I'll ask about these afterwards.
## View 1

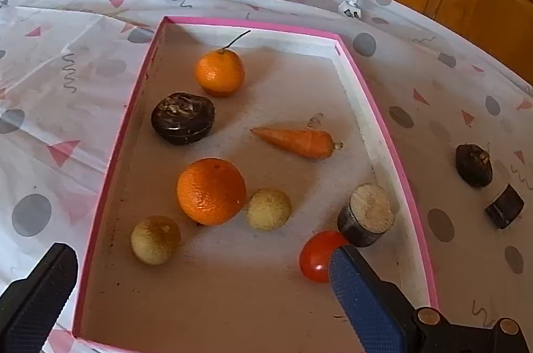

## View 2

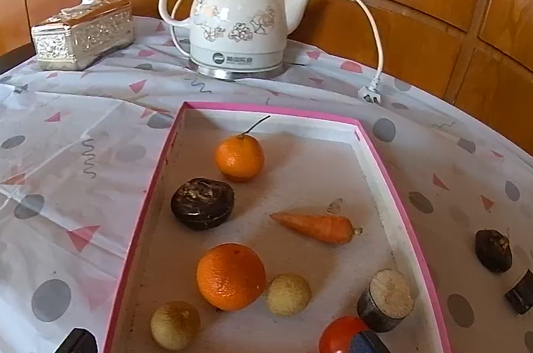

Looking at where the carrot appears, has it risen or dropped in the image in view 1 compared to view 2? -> risen
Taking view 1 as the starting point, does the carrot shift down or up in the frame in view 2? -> down
